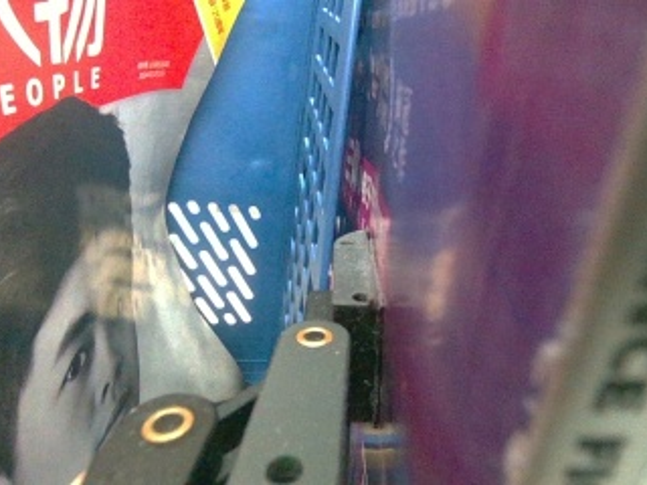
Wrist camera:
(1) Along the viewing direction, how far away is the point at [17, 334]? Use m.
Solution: About 0.108 meters.
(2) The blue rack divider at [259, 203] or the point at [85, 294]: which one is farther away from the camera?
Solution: The blue rack divider at [259, 203] is the more distant one.
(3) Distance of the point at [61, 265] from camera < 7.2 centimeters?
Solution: No.
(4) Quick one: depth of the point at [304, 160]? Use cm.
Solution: Close to 20.3 centimeters.
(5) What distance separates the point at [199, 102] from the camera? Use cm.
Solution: I'd estimate 20.6 centimeters.
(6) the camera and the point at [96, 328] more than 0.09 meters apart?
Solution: Yes.
